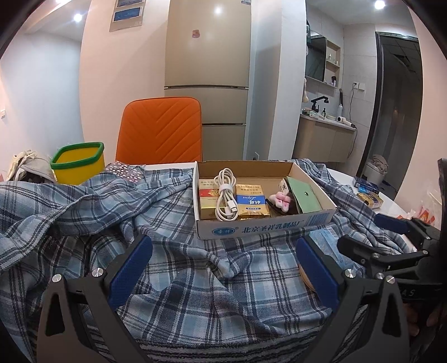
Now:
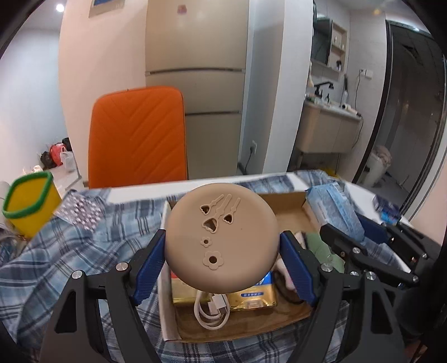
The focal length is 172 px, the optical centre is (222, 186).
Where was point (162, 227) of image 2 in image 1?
[194, 171]
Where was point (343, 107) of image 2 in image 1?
[338, 119]
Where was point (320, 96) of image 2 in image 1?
[316, 111]
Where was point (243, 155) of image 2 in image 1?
hidden
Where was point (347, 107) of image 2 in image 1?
[342, 119]
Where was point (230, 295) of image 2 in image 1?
[238, 208]
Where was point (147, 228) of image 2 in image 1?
[178, 181]
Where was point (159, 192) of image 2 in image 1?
[185, 166]
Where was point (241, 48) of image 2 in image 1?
[244, 68]
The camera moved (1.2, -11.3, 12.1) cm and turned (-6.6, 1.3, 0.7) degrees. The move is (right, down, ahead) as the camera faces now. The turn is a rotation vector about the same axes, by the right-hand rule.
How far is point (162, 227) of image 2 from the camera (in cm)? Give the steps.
Same point in image 1: (194, 171)
Lens distortion: small
Corrected for the turn = (194, 171) rotated by (6.6, -1.3, -0.7) degrees = (189, 151)
Parallax in y = 151 − 227 = -76 px
Pixels from centre = 151 − 186 = -35 px
Depth = (focal length × move down − pixels from centre × move ahead) / parallax = (172 × (-11.3) − (-35) × 12.1) / (-76) = (-1943.6 − (-423.5)) / (-76) = -1520.1 / (-76) = 20.0 cm
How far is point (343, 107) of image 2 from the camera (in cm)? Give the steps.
Same point in image 1: (338, 119)
Lens distortion: too large to triangulate
Estimated depth ≈ 132.0 cm
